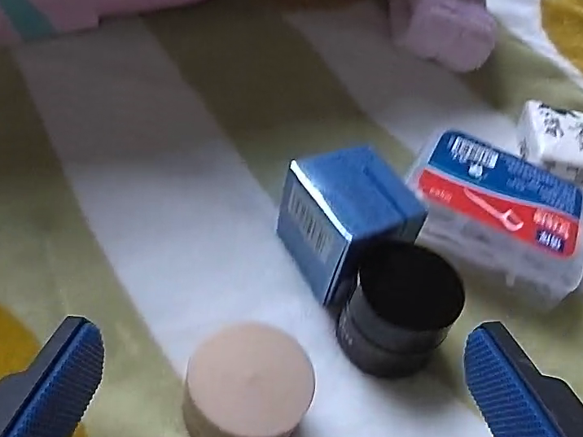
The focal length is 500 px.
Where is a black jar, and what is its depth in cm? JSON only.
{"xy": [404, 316], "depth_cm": 13.8}
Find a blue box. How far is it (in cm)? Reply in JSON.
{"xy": [346, 217], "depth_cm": 15.3}
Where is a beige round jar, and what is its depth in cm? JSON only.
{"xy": [249, 390], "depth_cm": 11.6}
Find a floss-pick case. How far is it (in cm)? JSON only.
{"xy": [510, 213], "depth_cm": 17.2}
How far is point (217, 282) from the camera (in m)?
0.165
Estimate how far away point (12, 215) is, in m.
0.160
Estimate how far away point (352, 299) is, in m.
0.150
